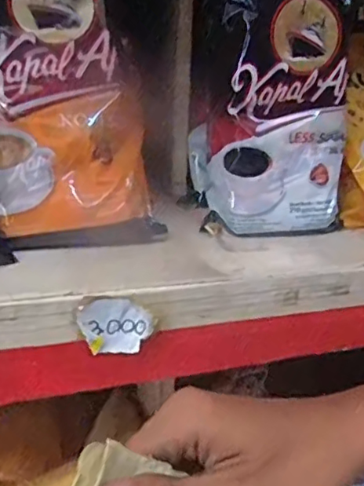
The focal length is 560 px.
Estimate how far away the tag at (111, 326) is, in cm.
32.3
